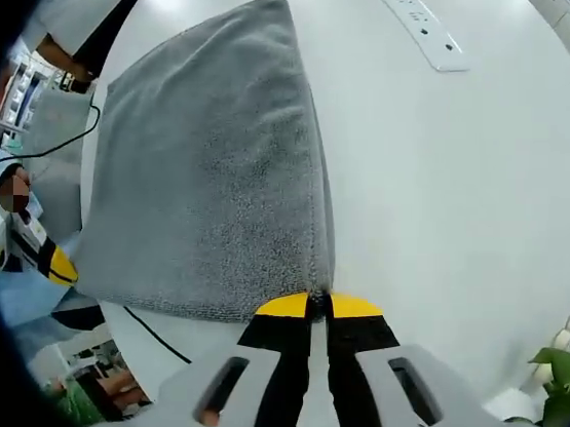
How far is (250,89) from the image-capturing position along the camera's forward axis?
16.1 centimetres

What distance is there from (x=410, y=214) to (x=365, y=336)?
0.117 metres

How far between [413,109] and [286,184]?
0.132 m

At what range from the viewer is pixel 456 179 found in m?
0.141

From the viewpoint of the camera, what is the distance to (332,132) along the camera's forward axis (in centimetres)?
16.7

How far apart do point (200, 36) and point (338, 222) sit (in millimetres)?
271

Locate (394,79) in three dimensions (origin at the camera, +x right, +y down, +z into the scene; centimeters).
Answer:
(9.9, -12.3, 15.3)

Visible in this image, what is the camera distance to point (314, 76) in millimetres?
170

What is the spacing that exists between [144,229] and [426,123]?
282 millimetres

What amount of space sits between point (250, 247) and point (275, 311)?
0.060 m

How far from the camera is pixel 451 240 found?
0.467 ft

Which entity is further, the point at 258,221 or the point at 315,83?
the point at 315,83

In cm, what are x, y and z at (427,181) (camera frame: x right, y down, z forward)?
(11.6, -2.5, 14.8)

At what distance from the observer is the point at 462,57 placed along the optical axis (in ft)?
0.429

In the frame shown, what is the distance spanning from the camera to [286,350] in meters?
0.067

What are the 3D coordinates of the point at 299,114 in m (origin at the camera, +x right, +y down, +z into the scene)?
(0.009, -0.072, 0.147)

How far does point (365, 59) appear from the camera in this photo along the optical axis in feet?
0.523

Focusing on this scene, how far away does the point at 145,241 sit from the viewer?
0.598 feet

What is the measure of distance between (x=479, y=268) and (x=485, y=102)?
0.171 m

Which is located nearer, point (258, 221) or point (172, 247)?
point (258, 221)
